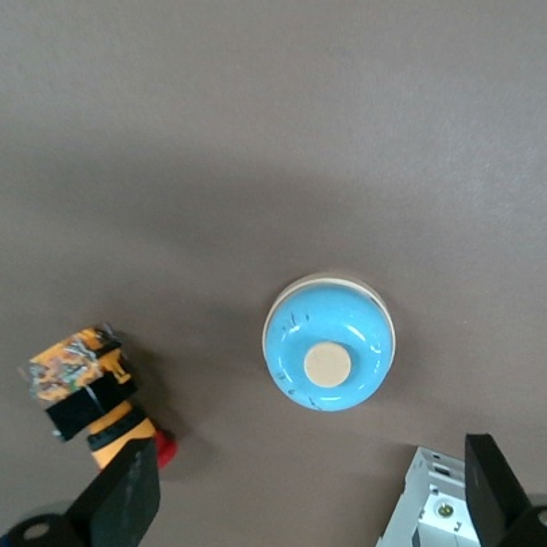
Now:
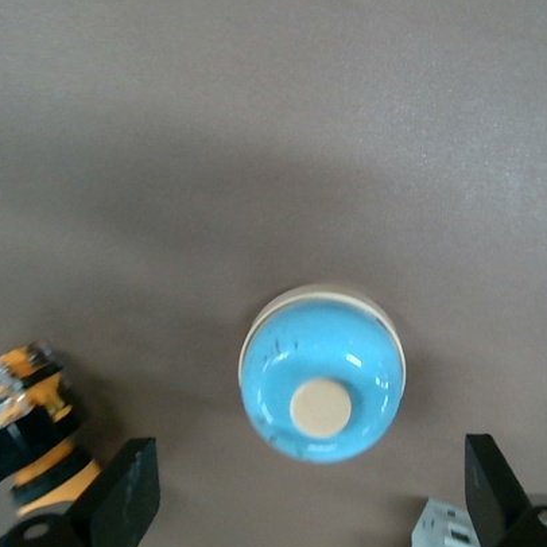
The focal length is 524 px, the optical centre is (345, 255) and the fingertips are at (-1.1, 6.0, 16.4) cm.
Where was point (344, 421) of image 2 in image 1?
[345, 374]
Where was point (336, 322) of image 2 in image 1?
[338, 301]
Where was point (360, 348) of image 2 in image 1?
[357, 320]
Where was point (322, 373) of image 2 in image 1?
[328, 338]
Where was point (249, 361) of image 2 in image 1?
[272, 332]
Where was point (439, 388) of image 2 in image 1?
[423, 354]
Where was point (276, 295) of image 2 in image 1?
[291, 282]
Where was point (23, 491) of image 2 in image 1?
[97, 438]
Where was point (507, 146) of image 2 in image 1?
[471, 158]
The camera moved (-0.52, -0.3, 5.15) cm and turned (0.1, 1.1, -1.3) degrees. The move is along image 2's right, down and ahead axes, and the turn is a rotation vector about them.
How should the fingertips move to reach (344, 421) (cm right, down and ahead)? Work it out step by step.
In image 1: (345, 374)
Lens distortion: small
Without the rotation = (345, 374) rotated by (-0.1, -1.1, 1.3) degrees = (332, 375)
Disparity in y = 375 − 421 = -46 px
Pixels from centre = 375 − 255 = 120 px
Depth = (focal length × move down − pixels from centre × move ahead) / disparity = (524 × (-0.3) − 120 × 5.15) / (-46) = (-157.2 − 618) / (-46) = -775.2 / (-46) = 16.9 cm
Right of the camera = (x − centre x) × depth / focal length = (344 − 345) × 16.9 / 524 = 0.0 cm
Down from the camera = (y − centre y) × depth / focal length = (421 − 255) × 16.9 / 524 = 5.4 cm
From the fingertips = (right, down, depth) − fingertips = (0.0, 5.4, 16.9) − (-1.1, 6.0, 16.4) = (1.1, -0.6, 0.5) cm
Would closing now pinch that exact spot? yes
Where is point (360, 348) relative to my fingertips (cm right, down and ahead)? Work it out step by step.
In image 1: (357, 320)
Lens distortion: small
Without the rotation = (357, 320) rotated by (-0.1, -1.1, 1.3) degrees = (345, 321)
Disparity in y = 321 − 348 = -27 px
Pixels from centre = 321 − 255 = 66 px
Depth = (focal length × move down − pixels from centre × move ahead) / disparity = (524 × (-0.3) − 66 × 5.15) / (-27) = (-157.2 − 339.9) / (-27) = -497.1 / (-27) = 18.4 cm
Right of the camera = (x − centre x) × depth / focal length = (360 − 345) × 18.4 / 524 = 0.5 cm
Down from the camera = (y − centre y) × depth / focal length = (348 − 255) × 18.4 / 524 = 3.3 cm
From the fingertips = (right, down, depth) − fingertips = (0.5, 3.3, 18.4) − (-1.1, 6.0, 16.4) = (1.6, -2.7, 2.0) cm
Would closing now pinch that exact spot? no
